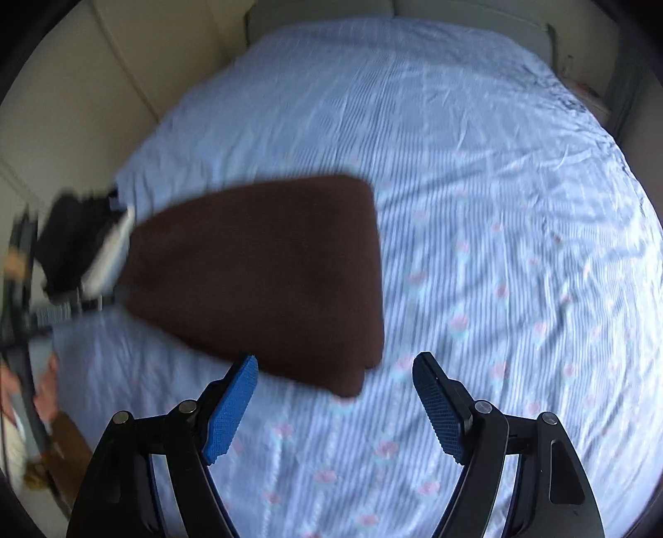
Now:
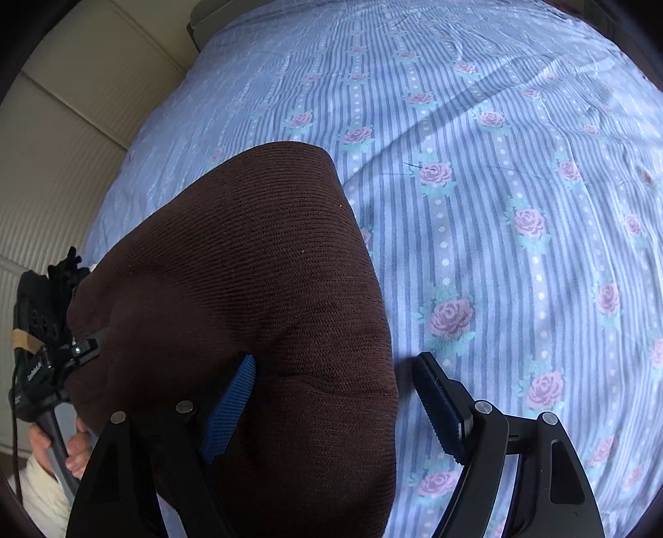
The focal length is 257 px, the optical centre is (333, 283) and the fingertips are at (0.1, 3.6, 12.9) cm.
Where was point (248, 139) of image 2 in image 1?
[316, 161]
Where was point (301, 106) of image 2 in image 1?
[355, 151]
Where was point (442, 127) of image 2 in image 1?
[432, 191]
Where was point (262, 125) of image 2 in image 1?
[327, 156]
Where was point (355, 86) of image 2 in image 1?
[391, 149]
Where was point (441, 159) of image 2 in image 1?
[426, 209]
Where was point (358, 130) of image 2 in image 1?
[387, 181]
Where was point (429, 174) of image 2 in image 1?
[419, 214]
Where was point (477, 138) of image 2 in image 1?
[448, 202]
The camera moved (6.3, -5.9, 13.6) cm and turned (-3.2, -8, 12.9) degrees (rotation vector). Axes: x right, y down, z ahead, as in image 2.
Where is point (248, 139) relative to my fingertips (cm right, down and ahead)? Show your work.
In image 1: (316, 161)
Lens distortion: too large to triangulate
Depth ≈ 21.4 cm
Right of the camera ≈ -8.4 cm
Down from the camera ≈ -14.2 cm
From the fingertips = (right, down, depth) - fingertips = (-8.4, -14.2, 21.4) - (0.1, 3.6, 12.9) = (-8.5, -17.8, 8.5) cm
If I closed now, would that point be between the fingertips? no
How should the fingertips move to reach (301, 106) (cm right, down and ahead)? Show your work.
In image 1: (355, 151)
Lens distortion: too large to triangulate
Depth ≈ 20.0 cm
Right of the camera ≈ -3.1 cm
Down from the camera ≈ -16.9 cm
From the fingertips = (right, down, depth) - fingertips = (-3.1, -16.9, 20.0) - (0.1, 3.6, 12.9) = (-3.2, -20.5, 7.1) cm
If I closed now, would that point be between the fingertips? no
